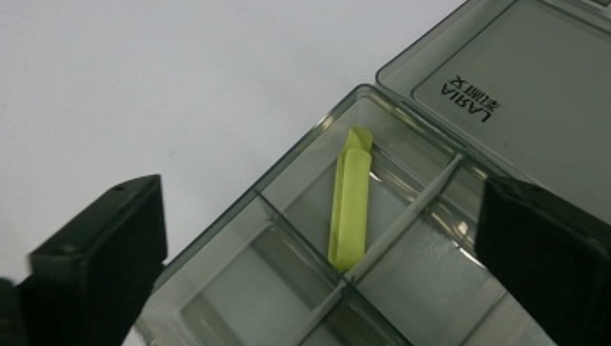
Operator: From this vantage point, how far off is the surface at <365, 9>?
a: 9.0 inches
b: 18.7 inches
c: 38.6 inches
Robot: a
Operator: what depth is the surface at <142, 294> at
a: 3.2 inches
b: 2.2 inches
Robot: a
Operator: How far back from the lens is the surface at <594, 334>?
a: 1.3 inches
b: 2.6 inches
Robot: b
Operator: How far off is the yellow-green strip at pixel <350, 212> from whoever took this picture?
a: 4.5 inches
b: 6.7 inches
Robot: b
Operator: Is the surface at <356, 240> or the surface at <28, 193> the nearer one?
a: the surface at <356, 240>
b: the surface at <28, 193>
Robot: a
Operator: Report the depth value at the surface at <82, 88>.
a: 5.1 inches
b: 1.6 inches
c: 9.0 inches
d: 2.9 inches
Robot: c
